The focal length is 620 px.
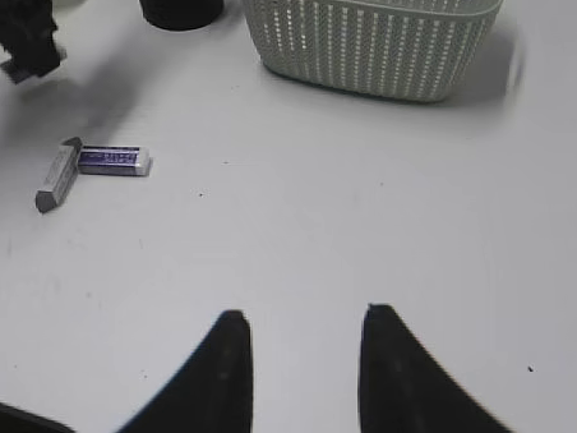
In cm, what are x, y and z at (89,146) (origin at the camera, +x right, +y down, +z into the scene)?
(-15.1, -5.3, 48.6)

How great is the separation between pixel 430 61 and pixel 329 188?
0.12 meters

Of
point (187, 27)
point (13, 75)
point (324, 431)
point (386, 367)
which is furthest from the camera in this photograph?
point (187, 27)

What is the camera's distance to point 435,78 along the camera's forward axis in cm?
48.3

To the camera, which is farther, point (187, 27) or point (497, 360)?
point (187, 27)

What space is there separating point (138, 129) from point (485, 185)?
0.27 meters

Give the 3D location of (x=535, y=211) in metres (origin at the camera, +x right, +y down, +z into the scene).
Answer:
(0.172, -0.004, 0.431)

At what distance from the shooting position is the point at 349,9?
451 mm

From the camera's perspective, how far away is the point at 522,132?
1.585ft

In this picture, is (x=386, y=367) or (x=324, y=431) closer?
(x=386, y=367)

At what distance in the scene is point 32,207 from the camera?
1.471 feet

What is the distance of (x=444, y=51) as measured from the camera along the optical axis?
18.10 inches

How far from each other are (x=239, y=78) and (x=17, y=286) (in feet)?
0.80

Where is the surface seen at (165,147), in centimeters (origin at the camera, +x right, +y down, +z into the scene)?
(-9.4, -5.3, 48.4)

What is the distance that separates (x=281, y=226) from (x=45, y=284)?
0.15m

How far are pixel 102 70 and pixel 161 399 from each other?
19.79 inches

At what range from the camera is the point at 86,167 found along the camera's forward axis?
0.46 meters

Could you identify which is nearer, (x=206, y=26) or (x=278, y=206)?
(x=278, y=206)

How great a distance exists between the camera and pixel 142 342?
1.237 ft

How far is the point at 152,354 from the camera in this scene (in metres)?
0.37

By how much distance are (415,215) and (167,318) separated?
0.18 meters

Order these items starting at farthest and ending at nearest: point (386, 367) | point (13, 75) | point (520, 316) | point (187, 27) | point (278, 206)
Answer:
point (187, 27)
point (13, 75)
point (278, 206)
point (520, 316)
point (386, 367)

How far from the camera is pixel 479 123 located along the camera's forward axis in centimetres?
49.2
